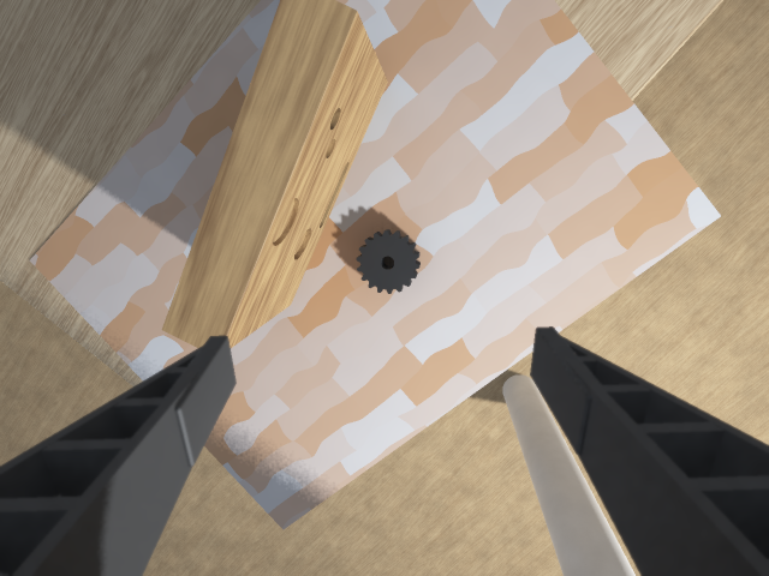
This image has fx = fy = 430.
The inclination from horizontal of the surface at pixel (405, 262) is 0°.
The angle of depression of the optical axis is 76°.
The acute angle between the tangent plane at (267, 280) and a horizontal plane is 90°.
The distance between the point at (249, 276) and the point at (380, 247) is 5.4 inches.
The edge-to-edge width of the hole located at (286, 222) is 1.3 inches.
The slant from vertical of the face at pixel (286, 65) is 90°.
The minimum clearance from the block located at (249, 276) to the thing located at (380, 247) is 1.5 inches.
